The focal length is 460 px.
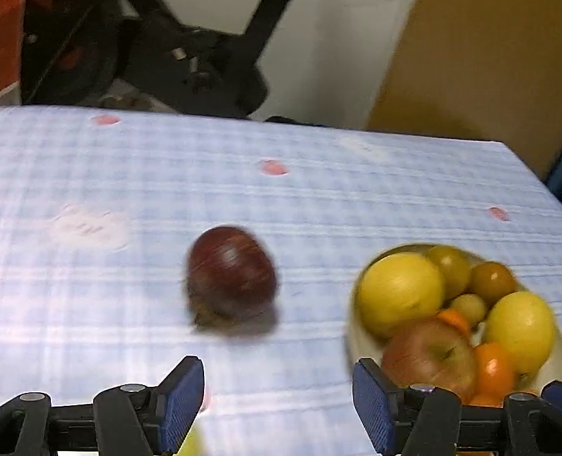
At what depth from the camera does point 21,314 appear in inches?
9.67

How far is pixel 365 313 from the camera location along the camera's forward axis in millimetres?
287

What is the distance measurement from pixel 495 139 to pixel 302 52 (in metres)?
0.720

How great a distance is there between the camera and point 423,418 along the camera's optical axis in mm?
83

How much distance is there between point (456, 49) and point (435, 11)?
6.3 cm

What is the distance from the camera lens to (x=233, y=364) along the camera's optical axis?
26.4cm

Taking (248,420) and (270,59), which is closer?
(248,420)

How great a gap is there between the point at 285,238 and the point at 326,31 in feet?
3.245

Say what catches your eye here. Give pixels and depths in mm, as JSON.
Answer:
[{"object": "dark passion fruit", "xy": [231, 272], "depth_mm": 253}]

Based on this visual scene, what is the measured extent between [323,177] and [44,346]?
299 mm

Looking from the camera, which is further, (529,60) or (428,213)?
(529,60)

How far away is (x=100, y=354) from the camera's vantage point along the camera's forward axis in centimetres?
24.4

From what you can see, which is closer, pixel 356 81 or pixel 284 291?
pixel 284 291

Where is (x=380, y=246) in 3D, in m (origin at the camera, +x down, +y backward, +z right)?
(0.016, -0.381, 0.085)

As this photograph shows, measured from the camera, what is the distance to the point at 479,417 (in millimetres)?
89

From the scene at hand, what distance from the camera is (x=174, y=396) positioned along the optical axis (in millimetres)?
102

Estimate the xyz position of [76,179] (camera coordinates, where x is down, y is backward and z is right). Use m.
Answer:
(-0.042, -0.352, -0.170)

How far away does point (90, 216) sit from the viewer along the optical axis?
325mm
